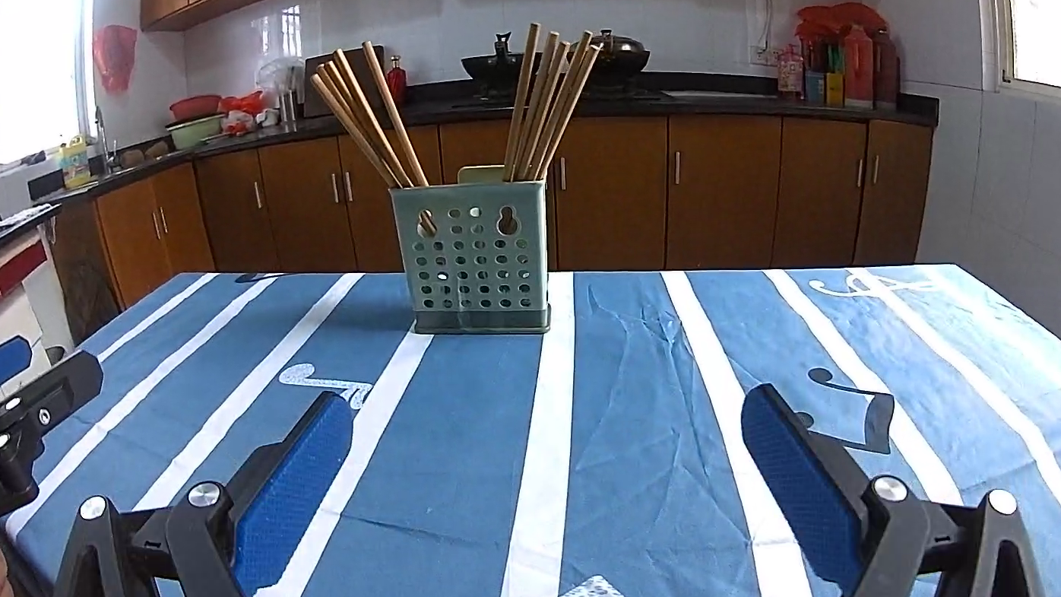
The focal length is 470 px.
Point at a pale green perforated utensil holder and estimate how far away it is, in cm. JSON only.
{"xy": [479, 276], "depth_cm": 41.6}
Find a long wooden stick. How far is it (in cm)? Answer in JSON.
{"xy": [419, 180], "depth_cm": 37.9}
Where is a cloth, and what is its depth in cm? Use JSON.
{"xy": [546, 547], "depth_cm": 21.8}
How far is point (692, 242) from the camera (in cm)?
162.2
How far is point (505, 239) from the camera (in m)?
0.399
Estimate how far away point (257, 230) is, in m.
1.670
